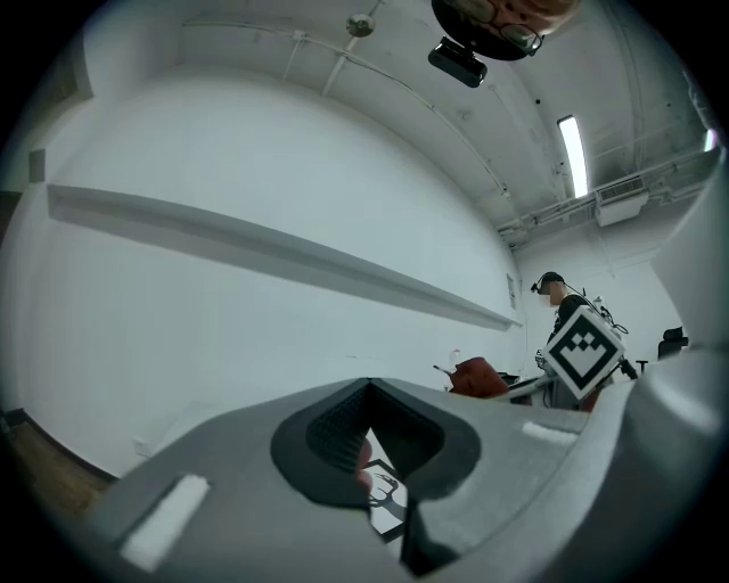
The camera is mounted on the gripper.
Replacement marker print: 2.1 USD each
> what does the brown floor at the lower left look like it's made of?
wood or wood-look planks
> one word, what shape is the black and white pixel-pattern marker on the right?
Square
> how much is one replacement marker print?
One replacement marker print costs 2.1 USD.
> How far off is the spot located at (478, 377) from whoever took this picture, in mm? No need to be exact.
around 211mm
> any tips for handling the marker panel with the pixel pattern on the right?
Hold it by its edges so the printed pattern stays clean and unblocked.
